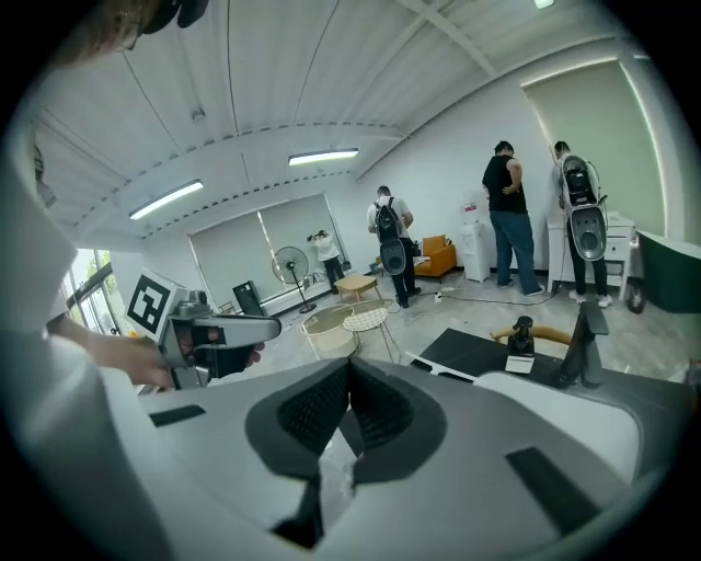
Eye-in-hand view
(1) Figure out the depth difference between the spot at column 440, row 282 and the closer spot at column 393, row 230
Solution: 60 cm
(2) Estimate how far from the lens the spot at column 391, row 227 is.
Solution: 190 cm
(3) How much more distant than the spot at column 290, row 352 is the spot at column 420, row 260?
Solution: 85 cm
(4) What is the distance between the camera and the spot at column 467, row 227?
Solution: 201 cm
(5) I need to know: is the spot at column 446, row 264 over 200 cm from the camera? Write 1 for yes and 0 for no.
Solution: 1
